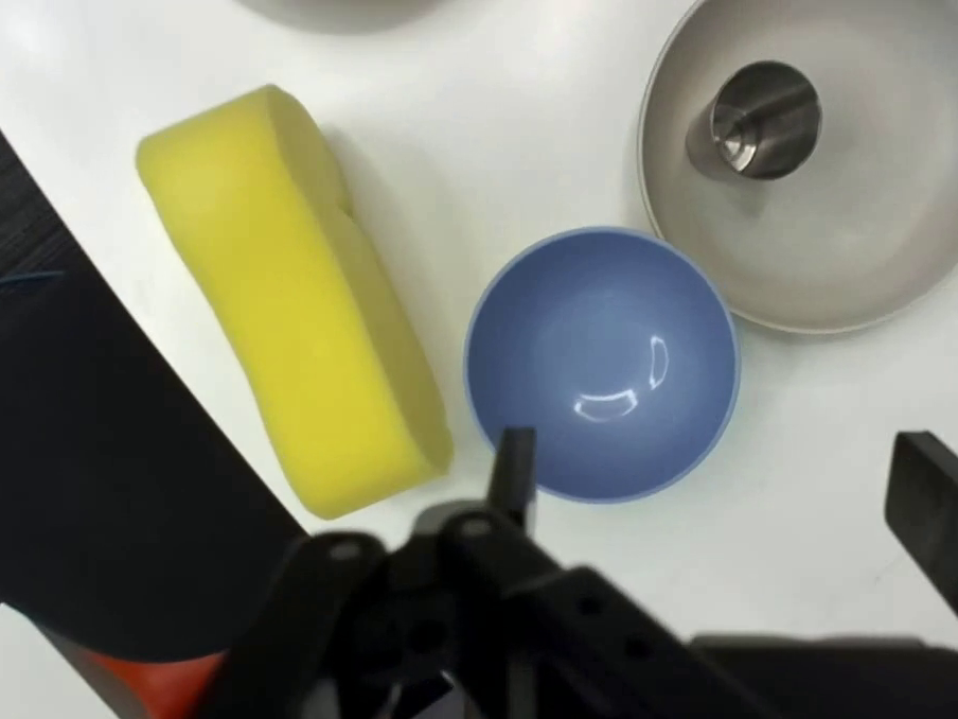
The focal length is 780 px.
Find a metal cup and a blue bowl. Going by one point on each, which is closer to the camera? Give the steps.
Metal cup: pixel (772, 119), depth ≈ 40.6 cm
Blue bowl: pixel (603, 351), depth ≈ 48.7 cm
Comparison: 40.6 < 48.7
Answer: metal cup
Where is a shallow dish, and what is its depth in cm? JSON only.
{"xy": [877, 212], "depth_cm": 50.3}
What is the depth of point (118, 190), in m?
0.482
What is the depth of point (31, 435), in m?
0.795
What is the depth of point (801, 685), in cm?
8.9
